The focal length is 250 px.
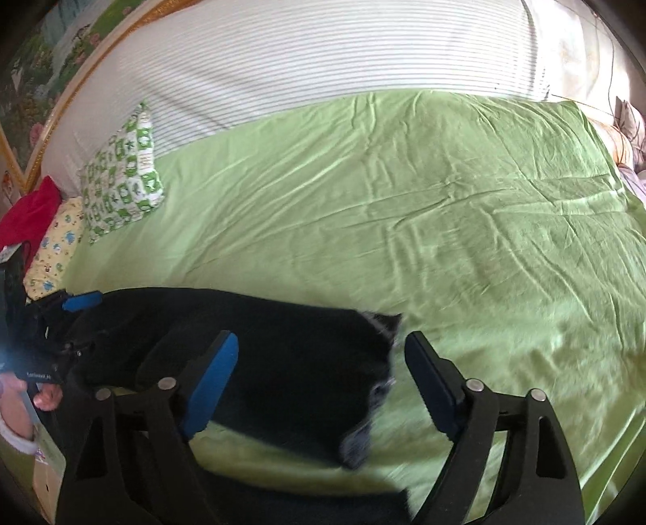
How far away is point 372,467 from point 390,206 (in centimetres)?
19.7

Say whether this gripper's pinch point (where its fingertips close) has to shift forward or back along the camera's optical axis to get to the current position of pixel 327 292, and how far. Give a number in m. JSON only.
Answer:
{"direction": "forward", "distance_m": 0.053}

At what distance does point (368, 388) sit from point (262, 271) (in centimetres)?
13.9

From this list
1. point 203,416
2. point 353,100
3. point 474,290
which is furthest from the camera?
point 353,100

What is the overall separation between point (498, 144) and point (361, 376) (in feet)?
0.955

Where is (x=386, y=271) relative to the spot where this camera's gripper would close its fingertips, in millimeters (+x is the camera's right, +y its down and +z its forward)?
(45, -34, 45)

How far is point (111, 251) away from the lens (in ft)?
1.235

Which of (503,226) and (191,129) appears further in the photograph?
(191,129)

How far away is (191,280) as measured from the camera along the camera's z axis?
0.854 feet

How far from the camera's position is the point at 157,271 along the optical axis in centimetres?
29.9

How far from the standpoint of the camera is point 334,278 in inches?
7.36

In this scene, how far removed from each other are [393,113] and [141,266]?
1.444 feet

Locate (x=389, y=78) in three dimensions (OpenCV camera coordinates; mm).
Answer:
(109, -307, 308)

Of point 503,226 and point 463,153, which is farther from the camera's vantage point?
point 463,153

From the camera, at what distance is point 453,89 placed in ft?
0.973

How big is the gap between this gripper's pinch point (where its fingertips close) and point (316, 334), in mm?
21

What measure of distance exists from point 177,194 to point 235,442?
1.331ft

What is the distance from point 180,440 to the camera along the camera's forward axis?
0.151 feet

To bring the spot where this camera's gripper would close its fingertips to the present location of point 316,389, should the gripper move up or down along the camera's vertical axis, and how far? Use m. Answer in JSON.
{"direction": "down", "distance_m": 0.031}

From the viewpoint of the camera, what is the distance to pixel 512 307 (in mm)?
124

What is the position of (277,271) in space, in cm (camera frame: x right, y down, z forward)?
(-3.8, 0.3, 21.2)

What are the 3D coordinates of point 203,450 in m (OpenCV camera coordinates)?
(-0.085, 0.131, 0.127)

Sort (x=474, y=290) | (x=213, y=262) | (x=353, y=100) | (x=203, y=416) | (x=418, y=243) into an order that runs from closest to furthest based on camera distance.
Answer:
1. (x=203, y=416)
2. (x=474, y=290)
3. (x=418, y=243)
4. (x=213, y=262)
5. (x=353, y=100)

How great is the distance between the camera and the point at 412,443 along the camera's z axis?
10.2 centimetres

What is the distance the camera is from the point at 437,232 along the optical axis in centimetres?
17.7

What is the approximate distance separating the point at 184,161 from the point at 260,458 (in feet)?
1.564
